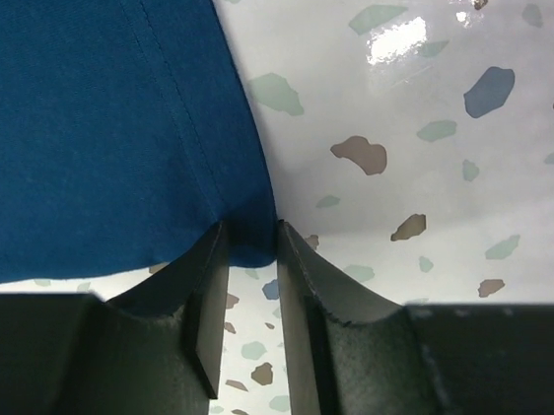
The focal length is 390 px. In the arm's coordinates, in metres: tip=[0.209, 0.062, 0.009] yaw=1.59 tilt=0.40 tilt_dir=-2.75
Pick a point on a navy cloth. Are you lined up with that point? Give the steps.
Navy cloth: pixel (95, 138)
Going straight down, the gripper lands at: (251, 231)
Offset right in the picture ~ -0.056 m
Offset up in the picture ~ 0.036 m
Picture right, in the arm's axes = (cos(yaw), sin(yaw)) = (cos(1.59), sin(1.59)) = (-0.019, 1.000)
Picture up, in the arm's axes = (-sin(yaw), cos(yaw)) = (-1.000, -0.019)
Move = offset right * picture right + offset up * picture up = -0.056 * (-0.019, 1.000) + 0.036 * (-1.000, -0.019) = (-0.035, -0.057) m
Target = tip + move = (0.209, 0.062) + (-0.035, -0.057) = (0.174, 0.005) m
Length of the move = sqrt((-0.035)**2 + (-0.057)**2) = 0.067 m
Lined up (within 0.02 m)? 0.067 >= 0.02, so no
